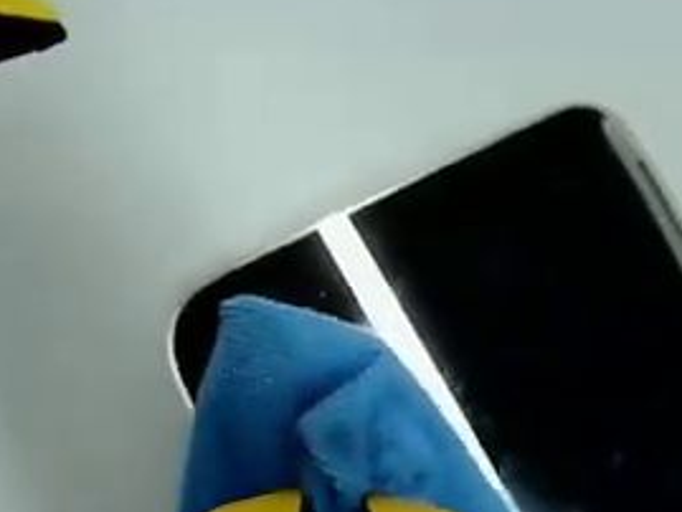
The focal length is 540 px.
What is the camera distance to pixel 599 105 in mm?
170

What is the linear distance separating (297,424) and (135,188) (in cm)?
9.2

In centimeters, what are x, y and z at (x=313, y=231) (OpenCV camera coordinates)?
(-0.8, -0.7, 15.3)

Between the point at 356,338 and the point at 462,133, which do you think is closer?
the point at 356,338

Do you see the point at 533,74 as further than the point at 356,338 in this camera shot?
Yes

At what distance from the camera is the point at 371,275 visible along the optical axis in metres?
0.149

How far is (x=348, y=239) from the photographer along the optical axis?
152 mm

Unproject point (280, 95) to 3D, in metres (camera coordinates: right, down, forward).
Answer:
(-0.019, -0.052, 0.168)

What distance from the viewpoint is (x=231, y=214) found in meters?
0.156

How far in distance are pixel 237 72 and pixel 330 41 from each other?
34mm

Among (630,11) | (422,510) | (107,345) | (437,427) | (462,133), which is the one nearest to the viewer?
(422,510)

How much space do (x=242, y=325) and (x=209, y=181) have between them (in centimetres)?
5.6

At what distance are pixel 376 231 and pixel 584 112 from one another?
86mm

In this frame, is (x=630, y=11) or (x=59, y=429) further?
(x=630, y=11)

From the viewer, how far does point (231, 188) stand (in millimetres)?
159

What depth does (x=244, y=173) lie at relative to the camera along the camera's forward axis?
0.160 metres

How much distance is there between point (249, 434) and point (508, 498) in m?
0.075

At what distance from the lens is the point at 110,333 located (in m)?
0.146

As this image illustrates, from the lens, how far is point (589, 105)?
16.8 centimetres

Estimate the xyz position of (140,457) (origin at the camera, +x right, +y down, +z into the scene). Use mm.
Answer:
(-56, 57, 137)

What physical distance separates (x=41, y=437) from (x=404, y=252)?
0.399 feet

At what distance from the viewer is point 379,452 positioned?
0.362 feet

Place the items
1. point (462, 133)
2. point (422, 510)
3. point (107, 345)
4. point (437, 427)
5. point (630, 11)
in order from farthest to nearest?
point (630, 11) → point (462, 133) → point (107, 345) → point (437, 427) → point (422, 510)
